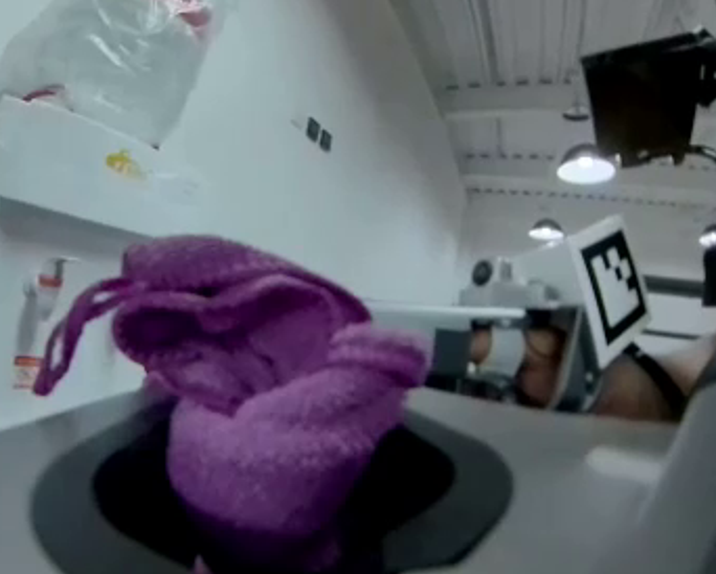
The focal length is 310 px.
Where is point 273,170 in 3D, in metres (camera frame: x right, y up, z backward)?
(-0.311, 0.448, -1.125)

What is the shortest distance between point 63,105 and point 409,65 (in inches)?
116.88

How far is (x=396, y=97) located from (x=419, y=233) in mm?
1339

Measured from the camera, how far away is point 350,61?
5.128ft

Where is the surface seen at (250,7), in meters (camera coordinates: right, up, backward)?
(-0.326, 1.034, -0.834)

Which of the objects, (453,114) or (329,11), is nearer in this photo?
(329,11)

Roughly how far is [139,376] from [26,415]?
0.157 meters

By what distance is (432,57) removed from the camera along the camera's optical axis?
2.806 meters

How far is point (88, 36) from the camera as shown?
0.204 m

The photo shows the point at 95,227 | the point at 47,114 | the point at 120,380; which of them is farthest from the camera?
the point at 120,380

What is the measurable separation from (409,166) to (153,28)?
8.477 ft

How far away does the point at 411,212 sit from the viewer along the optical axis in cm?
284.3

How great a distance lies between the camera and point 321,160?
1425 mm

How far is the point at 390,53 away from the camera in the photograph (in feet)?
6.810

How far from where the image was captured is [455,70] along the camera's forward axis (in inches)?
117.52

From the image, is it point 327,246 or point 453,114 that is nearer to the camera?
point 327,246

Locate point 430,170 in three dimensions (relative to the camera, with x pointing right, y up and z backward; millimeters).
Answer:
(801, 1185, -3277)

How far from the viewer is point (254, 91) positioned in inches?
37.22

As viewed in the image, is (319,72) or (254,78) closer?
(254,78)

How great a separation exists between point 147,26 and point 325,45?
1.382 meters

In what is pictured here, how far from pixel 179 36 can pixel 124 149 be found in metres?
0.204

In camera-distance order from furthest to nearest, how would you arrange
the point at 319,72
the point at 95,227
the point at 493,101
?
the point at 493,101 > the point at 319,72 > the point at 95,227

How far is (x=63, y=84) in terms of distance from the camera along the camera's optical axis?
0.696ft
